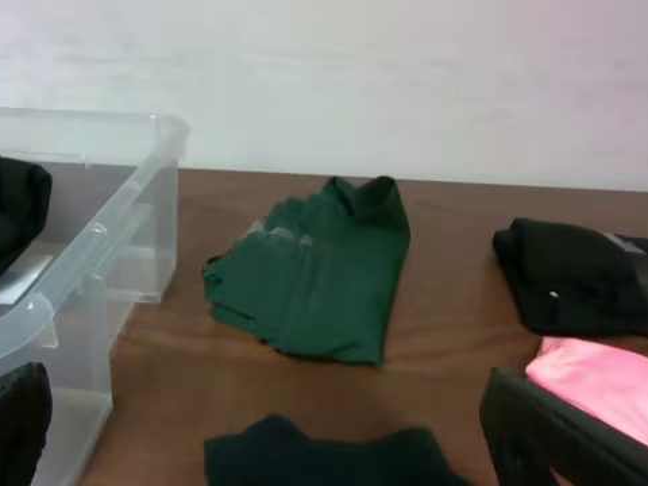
camera range to the dark garment at pixel (582, 284) = 13.6 in
camera range to the container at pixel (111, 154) = 15.2 in
camera range to the dark green cloth at pixel (303, 278) = 12.9 in
the container offset from gripper (L/R) = 5.4 in left
the dark green cloth at pixel (303, 278) left or right of hand = right
the dark garment at pixel (582, 284) lateral side relative to the gripper = right
